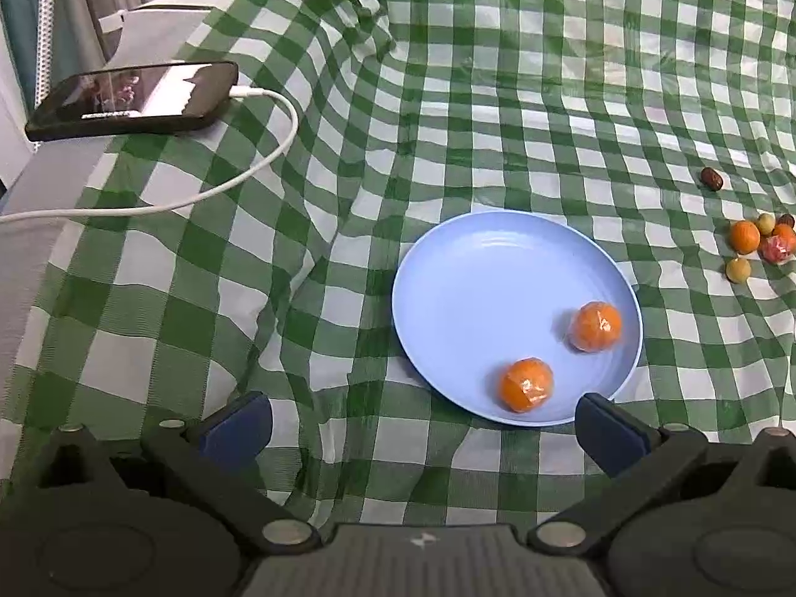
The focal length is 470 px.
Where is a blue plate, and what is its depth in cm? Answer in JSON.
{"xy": [490, 290], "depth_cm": 38.5}
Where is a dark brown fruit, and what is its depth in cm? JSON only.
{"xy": [710, 177], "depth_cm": 48.8}
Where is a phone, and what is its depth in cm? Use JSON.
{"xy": [166, 98], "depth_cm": 26.2}
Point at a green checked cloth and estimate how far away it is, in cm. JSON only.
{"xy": [557, 41], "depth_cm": 56.4}
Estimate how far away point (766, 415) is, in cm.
29.9
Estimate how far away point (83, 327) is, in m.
0.177
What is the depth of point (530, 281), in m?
0.394
